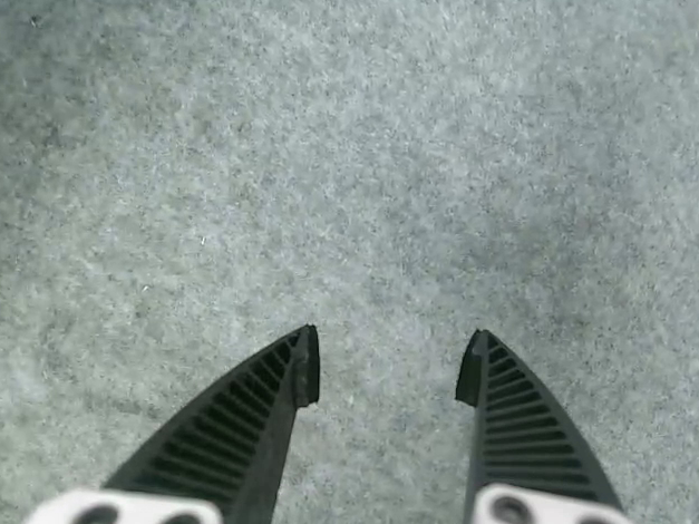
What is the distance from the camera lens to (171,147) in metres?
0.241

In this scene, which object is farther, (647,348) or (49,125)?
(647,348)

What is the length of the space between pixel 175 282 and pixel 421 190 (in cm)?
13.2

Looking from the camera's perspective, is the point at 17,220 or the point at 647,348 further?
the point at 647,348

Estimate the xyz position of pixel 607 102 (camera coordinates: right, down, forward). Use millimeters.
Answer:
(138, -86, 274)

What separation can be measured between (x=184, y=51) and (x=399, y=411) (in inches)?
8.22

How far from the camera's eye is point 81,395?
0.244 meters

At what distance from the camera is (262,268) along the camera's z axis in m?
0.252

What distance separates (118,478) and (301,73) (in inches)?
8.33

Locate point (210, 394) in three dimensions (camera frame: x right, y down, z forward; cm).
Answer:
(-2.8, 2.6, 10.1)

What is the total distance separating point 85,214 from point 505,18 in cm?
23.0

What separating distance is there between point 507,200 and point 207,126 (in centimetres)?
15.7

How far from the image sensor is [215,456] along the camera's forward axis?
0.088 meters

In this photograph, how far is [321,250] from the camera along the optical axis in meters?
0.256

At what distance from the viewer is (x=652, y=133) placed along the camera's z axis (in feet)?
0.915

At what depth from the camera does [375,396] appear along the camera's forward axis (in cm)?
26.6

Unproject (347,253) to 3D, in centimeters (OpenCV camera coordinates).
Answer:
(-0.1, -0.4, 25.8)

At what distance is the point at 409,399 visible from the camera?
0.270 m

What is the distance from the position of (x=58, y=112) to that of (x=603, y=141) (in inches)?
10.78

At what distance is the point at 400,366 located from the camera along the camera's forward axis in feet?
0.877
